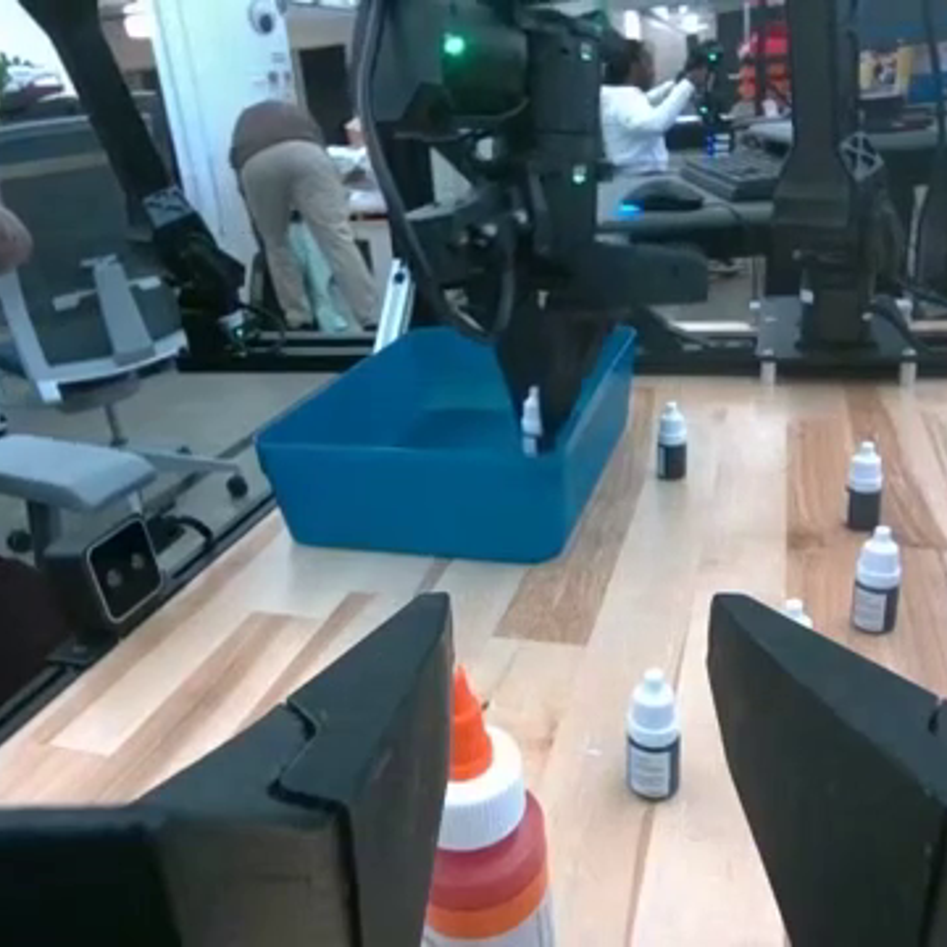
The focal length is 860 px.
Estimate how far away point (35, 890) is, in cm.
3.6
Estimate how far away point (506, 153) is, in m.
0.426
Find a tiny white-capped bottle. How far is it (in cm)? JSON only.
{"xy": [651, 714], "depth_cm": 30.0}
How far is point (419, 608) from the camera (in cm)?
10.1
